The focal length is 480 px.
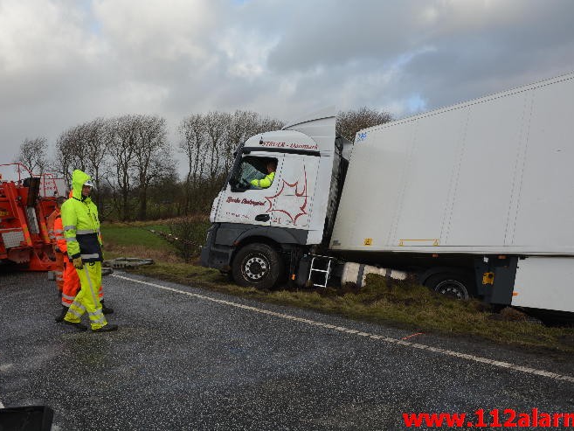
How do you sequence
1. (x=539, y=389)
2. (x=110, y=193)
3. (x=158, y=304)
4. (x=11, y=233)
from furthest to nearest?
(x=110, y=193) → (x=11, y=233) → (x=158, y=304) → (x=539, y=389)

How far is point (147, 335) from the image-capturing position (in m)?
5.45

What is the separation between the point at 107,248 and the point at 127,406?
1880 centimetres

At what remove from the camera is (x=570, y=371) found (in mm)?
4101

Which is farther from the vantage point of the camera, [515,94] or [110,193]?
[110,193]

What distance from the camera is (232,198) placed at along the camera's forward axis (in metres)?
8.57

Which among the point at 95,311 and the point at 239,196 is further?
the point at 239,196

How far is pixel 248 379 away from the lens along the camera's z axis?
13.2ft

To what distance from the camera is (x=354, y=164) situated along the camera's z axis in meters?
8.23

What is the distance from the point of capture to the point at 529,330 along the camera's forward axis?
18.0ft

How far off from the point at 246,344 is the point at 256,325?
81 centimetres

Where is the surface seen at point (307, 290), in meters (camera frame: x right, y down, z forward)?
(0.36, 1.30, 8.27)

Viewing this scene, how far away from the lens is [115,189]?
4145 centimetres

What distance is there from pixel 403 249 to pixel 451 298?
3.19 feet

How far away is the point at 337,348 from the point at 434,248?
8.43 feet

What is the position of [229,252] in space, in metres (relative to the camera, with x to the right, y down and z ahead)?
(-1.03, 0.66, 8.59)

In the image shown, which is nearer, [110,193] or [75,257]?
[75,257]

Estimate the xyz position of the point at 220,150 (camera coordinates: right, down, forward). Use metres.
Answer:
(-6.24, -6.09, 45.14)

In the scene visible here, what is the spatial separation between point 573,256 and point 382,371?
2.94 meters

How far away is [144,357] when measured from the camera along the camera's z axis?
4.66 m

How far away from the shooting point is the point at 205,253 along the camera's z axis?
28.7ft

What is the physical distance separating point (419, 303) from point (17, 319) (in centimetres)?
543

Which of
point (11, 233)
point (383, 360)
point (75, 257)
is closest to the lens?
point (383, 360)
